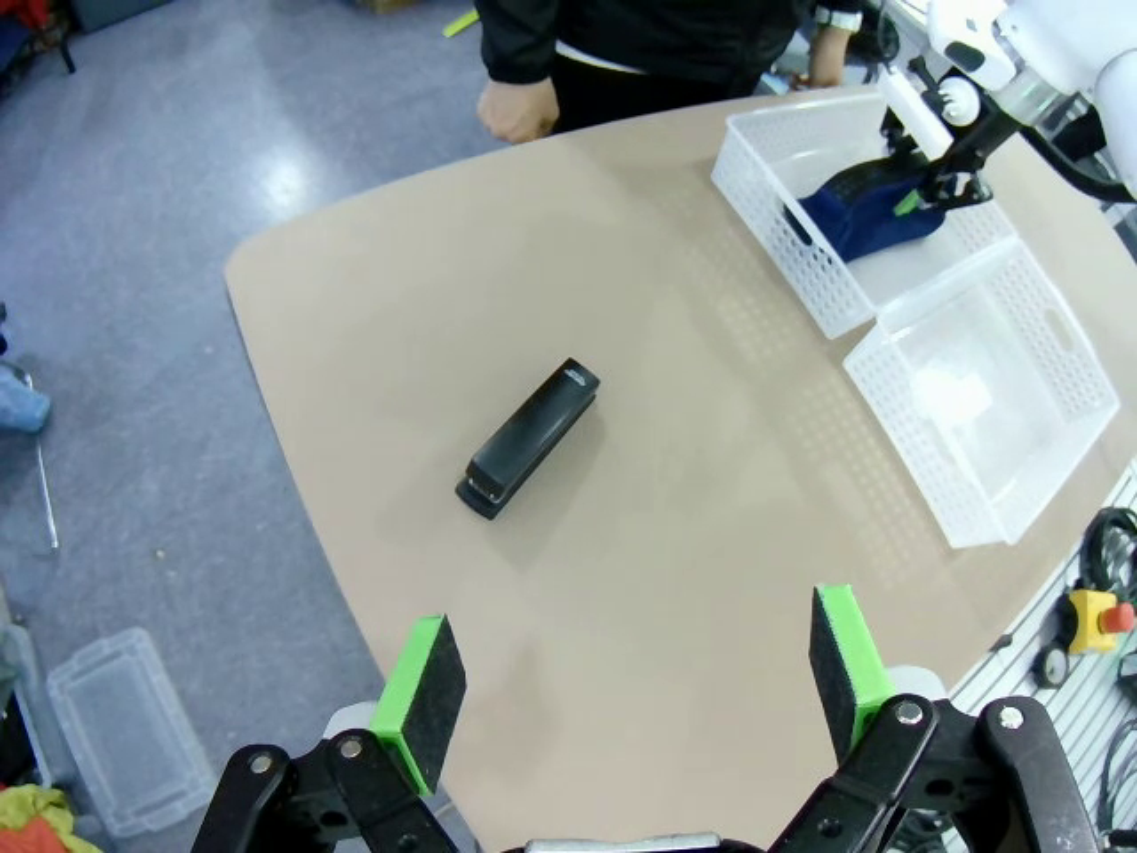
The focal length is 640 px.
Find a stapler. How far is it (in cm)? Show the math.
Position in the image: (530, 439)
Opposite edges: (467, 505), (585, 367)
Span in pixels = sqrt((585 - 467)^2 + (505 - 367)^2) = 182 px
Physical span ≈ 12.0 cm
Depth = focal length * physical span / span in pixels = 640 * 12.0 / 182 = 42.2 cm
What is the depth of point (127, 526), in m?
1.18
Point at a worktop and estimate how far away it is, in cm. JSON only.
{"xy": [713, 589], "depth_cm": 43.9}
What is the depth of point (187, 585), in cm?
117.1
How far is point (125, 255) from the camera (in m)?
1.41
